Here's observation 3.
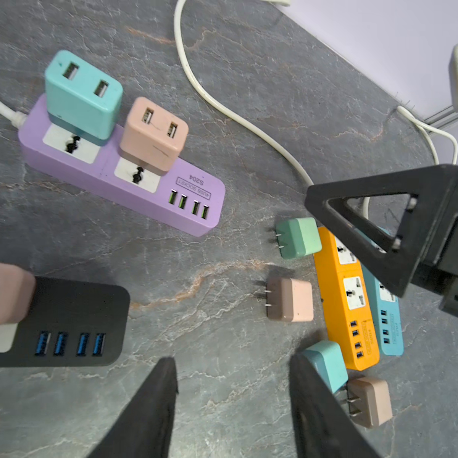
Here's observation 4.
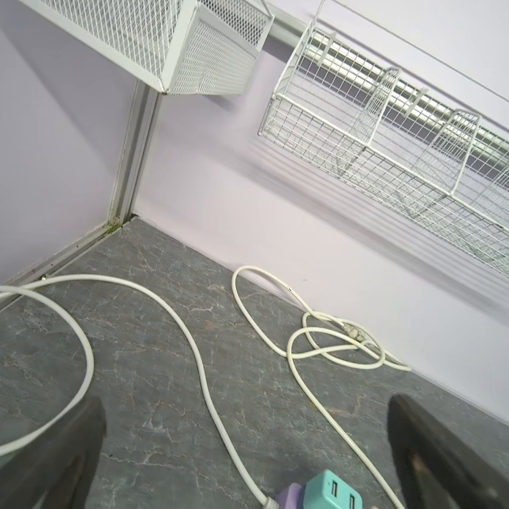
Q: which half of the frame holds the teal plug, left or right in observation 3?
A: left
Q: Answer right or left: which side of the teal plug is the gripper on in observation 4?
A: left
